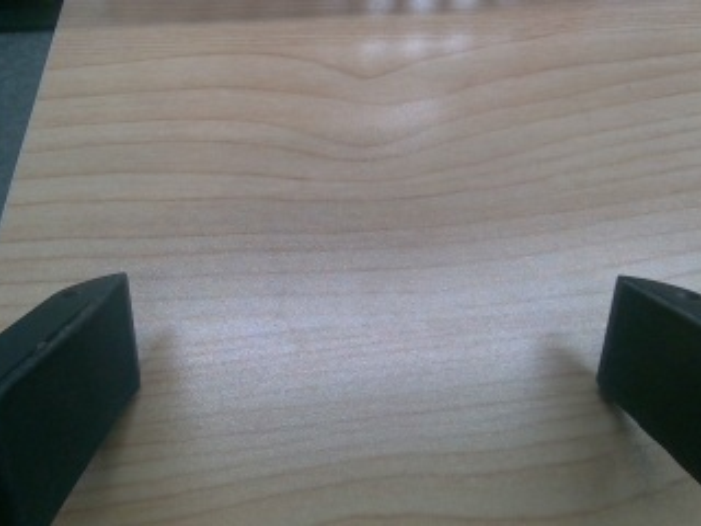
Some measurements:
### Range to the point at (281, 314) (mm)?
103 mm

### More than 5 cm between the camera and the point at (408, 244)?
yep

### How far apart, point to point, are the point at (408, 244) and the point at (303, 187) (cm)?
3.0 cm

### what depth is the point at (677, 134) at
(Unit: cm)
13.1 cm

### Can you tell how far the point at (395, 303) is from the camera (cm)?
10.5 cm

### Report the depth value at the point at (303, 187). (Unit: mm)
118 mm

